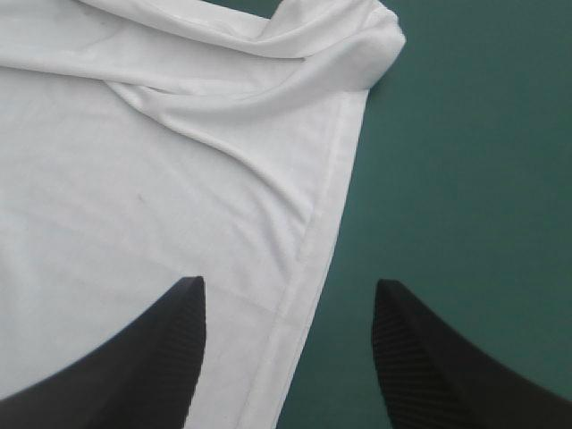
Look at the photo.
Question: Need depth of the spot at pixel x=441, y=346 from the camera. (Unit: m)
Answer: 0.085

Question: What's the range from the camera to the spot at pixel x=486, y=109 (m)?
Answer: 0.353

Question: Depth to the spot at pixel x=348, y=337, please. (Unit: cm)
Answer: 30.7

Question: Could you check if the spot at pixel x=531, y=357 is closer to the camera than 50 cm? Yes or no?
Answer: Yes.

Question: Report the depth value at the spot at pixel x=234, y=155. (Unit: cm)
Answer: 33.2

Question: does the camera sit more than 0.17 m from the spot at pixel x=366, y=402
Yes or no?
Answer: Yes.

